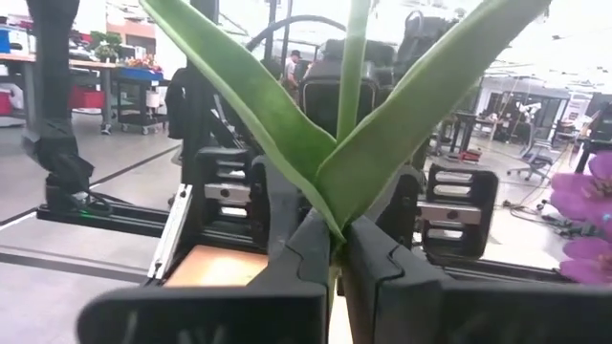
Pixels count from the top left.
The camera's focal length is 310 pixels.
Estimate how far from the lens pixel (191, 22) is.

Around 0.09 metres

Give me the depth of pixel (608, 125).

Around 3.25 metres

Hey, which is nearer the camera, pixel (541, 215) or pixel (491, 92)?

Pixel (541, 215)

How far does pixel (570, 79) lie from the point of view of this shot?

Around 3.77 metres

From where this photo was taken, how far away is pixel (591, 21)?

Around 3.58 metres

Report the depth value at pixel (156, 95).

Around 3.97 metres

